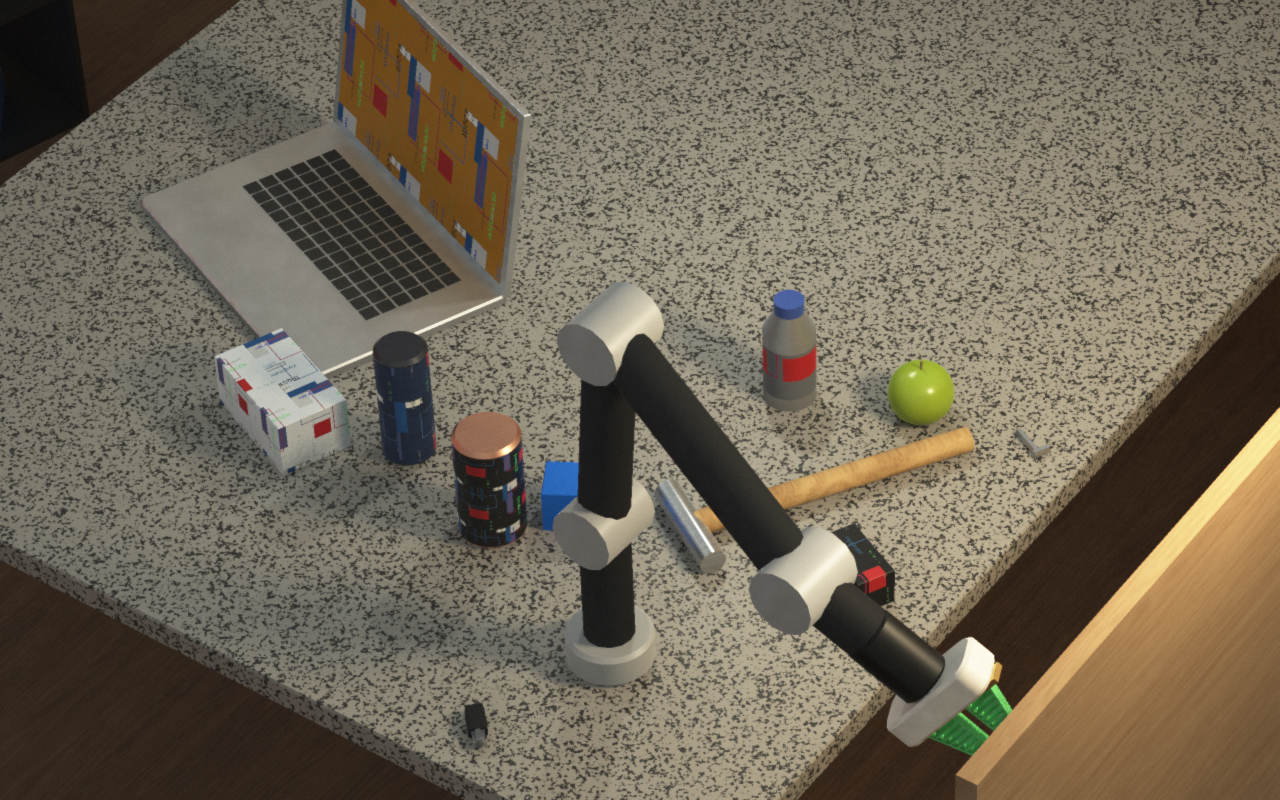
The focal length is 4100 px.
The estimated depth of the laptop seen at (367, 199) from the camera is 4.28 meters.
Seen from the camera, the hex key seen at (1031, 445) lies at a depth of 3.97 meters.
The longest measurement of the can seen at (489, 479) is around 0.13 meters.
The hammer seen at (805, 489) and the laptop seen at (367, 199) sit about 0.65 meters from each other.
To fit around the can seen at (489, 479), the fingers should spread 0.06 meters.
